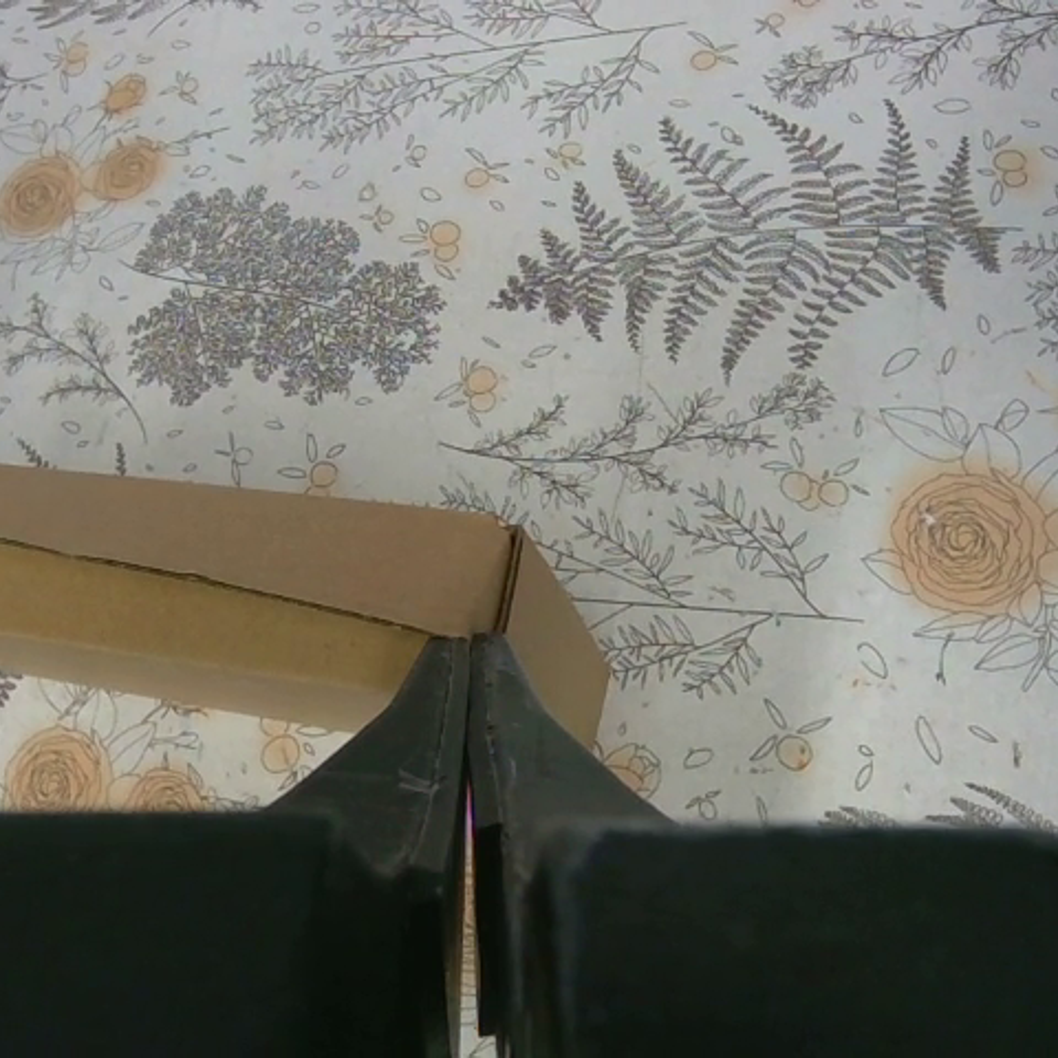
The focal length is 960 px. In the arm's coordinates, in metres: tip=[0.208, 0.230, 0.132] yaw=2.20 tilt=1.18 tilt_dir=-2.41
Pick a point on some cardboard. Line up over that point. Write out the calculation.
Cardboard: pixel (210, 596)
Going straight down, the gripper lands at: (585, 734)
Offset right in the picture ≈ -0.048 m
Offset up in the picture ≈ 0.013 m
Picture right, in the arm's axes = (cos(yaw), sin(yaw)) = (cos(2.20), sin(2.20)) = (-0.589, 0.808)
Picture up, in the arm's axes = (-sin(yaw), cos(yaw)) = (-0.808, -0.589)
Move = offset right × picture right + offset up × picture up = -0.048 × (-0.589, 0.808) + 0.013 × (-0.808, -0.589) = (0.018, -0.046) m
Goal = tip + move = (0.208, 0.230) + (0.018, -0.046) = (0.226, 0.184) m
Distance to move = √(0.018² + (-0.046)²) = 0.049 m
Already lined up (within 0.02 m)? 0.049 ≥ 0.02, so no
